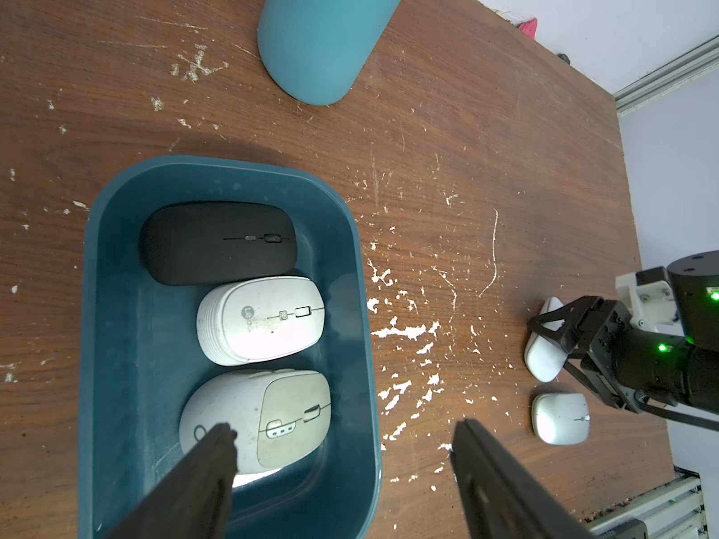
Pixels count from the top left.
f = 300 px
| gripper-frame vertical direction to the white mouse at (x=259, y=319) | down |
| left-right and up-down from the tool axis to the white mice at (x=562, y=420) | right 27.4 centimetres, down 23.8 centimetres |
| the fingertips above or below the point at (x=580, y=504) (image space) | above |
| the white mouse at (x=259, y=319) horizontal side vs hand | left |
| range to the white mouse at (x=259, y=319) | 21.4 centimetres |
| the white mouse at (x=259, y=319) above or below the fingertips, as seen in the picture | above |
